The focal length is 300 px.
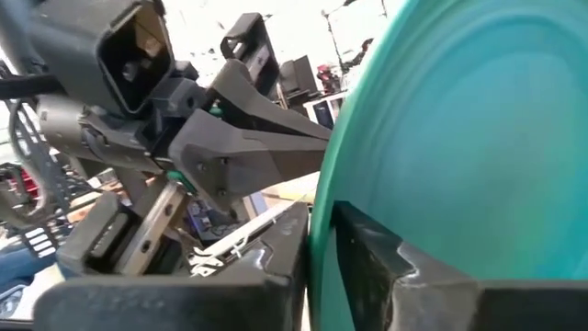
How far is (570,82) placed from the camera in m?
0.14

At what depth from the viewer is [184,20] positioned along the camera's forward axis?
455.9cm

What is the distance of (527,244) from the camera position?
0.552 ft

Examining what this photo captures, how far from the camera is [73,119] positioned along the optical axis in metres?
0.19

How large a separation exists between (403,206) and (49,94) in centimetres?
22.4

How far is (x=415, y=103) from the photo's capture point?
0.370 ft

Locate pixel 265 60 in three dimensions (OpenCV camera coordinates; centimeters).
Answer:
(-2.1, -7.6, 22.2)

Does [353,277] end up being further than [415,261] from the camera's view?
Yes

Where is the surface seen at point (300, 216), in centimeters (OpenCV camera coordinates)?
(0.2, 1.5, 8.6)

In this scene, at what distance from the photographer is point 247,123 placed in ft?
0.56

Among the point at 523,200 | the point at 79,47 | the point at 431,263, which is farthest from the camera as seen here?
the point at 523,200

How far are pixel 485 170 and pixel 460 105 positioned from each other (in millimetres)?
39

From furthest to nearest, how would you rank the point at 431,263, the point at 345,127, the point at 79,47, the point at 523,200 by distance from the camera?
the point at 523,200 > the point at 79,47 > the point at 345,127 > the point at 431,263

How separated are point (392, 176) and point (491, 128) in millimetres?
58

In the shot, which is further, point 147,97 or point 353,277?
point 147,97

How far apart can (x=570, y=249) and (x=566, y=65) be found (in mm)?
108

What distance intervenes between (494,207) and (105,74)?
0.20 m

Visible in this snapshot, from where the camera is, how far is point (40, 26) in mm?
129

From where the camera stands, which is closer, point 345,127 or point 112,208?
point 345,127

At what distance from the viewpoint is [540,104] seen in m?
0.14

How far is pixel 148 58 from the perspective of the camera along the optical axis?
148 mm

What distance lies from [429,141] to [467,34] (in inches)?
1.63

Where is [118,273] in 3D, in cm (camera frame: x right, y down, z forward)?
(-7.6, 4.8, 12.9)
